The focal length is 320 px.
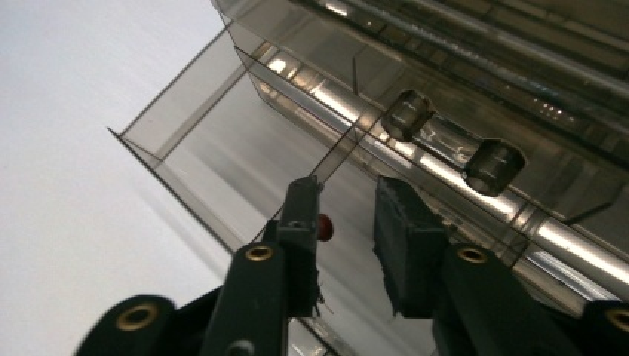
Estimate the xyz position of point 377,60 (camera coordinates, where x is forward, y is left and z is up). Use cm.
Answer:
(8.8, -1.7, 3.2)

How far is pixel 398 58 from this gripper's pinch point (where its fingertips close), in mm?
50

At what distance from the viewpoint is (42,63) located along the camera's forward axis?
0.255 m

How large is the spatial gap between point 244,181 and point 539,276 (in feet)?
0.489

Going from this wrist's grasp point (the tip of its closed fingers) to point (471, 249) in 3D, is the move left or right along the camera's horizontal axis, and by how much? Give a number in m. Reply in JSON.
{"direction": "right", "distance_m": 0.023}

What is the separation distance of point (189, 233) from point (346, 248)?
0.087 m

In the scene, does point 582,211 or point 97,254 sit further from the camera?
point 97,254

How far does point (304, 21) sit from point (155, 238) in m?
0.145

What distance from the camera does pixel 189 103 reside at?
149 mm

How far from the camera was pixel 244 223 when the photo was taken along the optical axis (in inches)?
6.88

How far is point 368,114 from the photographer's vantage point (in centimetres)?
11.8

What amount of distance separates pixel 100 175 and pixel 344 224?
158 millimetres

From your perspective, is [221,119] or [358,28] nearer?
[358,28]

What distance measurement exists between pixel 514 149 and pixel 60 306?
0.225 meters

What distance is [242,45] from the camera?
0.484 feet

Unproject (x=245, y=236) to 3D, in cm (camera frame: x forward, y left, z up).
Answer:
(17.2, 3.6, -3.1)

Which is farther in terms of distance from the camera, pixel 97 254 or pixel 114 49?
pixel 114 49

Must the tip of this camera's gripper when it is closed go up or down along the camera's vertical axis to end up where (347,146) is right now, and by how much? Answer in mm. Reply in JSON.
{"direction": "up", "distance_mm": 20}

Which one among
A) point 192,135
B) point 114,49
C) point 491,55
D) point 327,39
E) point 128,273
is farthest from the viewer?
point 114,49

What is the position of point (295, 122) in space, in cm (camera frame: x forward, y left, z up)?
(19.3, 1.1, 3.3)

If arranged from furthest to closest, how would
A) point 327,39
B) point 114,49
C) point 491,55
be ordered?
1. point 114,49
2. point 327,39
3. point 491,55

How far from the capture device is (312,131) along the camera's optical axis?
18.9 centimetres

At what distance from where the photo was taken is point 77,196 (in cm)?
20.0

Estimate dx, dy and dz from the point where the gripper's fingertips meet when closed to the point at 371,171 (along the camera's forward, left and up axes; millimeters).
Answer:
(56, -21, 10)

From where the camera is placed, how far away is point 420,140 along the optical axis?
3.35 inches

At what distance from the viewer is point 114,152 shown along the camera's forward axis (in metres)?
0.208

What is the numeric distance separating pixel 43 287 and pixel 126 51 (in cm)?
17.0
